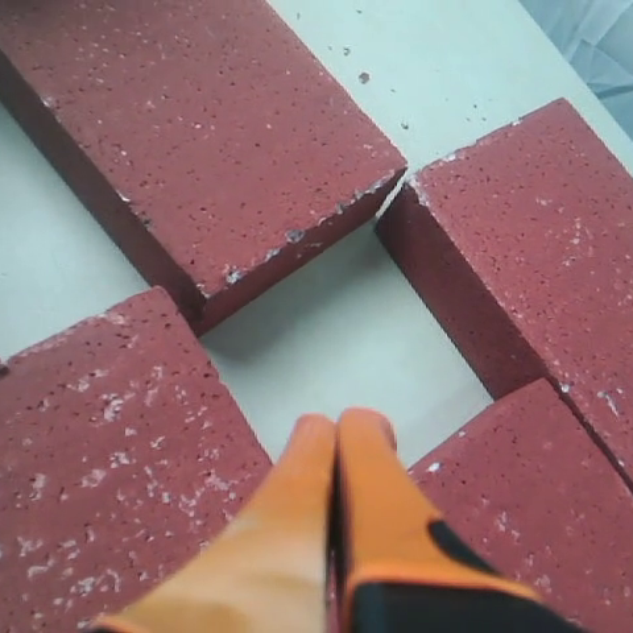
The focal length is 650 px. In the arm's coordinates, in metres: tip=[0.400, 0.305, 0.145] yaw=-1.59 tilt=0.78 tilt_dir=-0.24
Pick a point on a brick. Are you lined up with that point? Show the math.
Brick: pixel (85, 468)
Where the gripper would land if it went straight down: (261, 506)
Error right in the picture ≈ -0.057 m
Error up in the picture ≈ 0.010 m
Picture right, in the arm's axes = (cos(yaw), sin(yaw)) = (cos(-1.59), sin(-1.59)) = (-0.019, -1.000)
Picture up, in the arm's axes = (-sin(yaw), cos(yaw)) = (1.000, -0.019)
Move = error right * picture right + error up * picture up = -0.057 * (-0.019, -1.000) + 0.010 * (1.000, -0.019) = (0.011, 0.057) m
New position = tip + move = (0.400, 0.305) + (0.011, 0.057) = (0.411, 0.362) m
Distance to move = sqrt(0.011^2 + 0.057^2) = 0.058 m
Lined up (within 0.02 m)? 0.058 >= 0.02, so no
